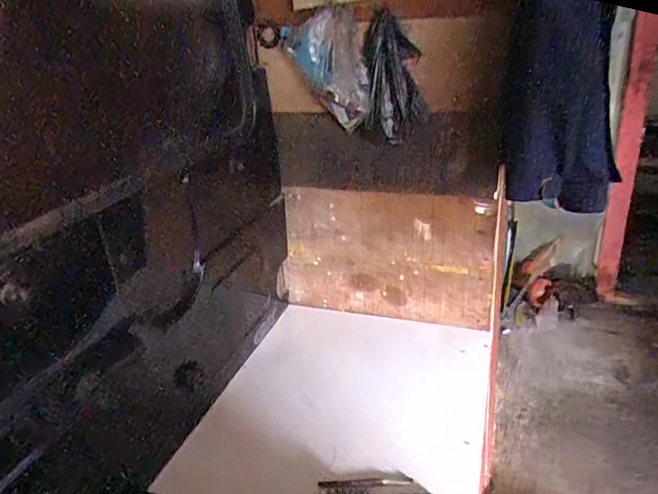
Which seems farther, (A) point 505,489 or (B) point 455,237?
(A) point 505,489

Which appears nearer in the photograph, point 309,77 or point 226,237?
point 309,77

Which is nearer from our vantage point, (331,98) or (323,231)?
(331,98)

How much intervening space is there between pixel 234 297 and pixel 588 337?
1728 mm

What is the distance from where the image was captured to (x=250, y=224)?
4.222ft

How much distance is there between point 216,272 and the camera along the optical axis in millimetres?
1252

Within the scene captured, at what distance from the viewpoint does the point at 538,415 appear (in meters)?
1.820

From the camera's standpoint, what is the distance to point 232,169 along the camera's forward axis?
1.242 m

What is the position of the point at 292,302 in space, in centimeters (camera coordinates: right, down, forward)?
(-10.0, 15.3, 135.4)

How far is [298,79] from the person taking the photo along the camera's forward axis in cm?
106.9

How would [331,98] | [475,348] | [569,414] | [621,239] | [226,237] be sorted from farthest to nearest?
[621,239] → [569,414] → [226,237] → [475,348] → [331,98]

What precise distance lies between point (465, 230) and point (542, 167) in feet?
0.991

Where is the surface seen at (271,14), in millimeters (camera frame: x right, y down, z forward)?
(-125, -502, 1066)

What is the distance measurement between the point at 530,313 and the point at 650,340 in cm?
47.9

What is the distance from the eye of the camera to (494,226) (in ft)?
3.540

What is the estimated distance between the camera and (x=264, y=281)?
4.302 feet

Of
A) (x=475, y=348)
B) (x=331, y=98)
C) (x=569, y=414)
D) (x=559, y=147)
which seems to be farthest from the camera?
(x=569, y=414)

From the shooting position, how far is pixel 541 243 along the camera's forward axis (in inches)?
99.60

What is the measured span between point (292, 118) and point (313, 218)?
0.822 ft

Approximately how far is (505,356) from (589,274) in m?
0.645

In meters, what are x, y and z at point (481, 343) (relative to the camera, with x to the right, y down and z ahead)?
(0.360, 0.228, 1.158)

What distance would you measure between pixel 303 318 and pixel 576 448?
110.2cm

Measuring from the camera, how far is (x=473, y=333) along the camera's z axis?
1.181m
